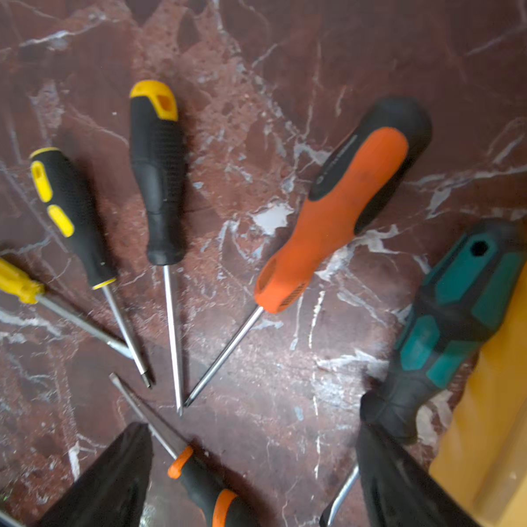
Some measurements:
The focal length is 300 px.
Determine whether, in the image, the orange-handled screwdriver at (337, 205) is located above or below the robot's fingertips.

Above

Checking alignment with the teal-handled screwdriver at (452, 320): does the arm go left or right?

Right

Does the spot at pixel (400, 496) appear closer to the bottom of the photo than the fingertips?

Yes

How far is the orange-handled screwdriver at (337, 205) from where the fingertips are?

About 0.082 meters

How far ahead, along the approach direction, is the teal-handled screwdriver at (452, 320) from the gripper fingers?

About 0.031 meters

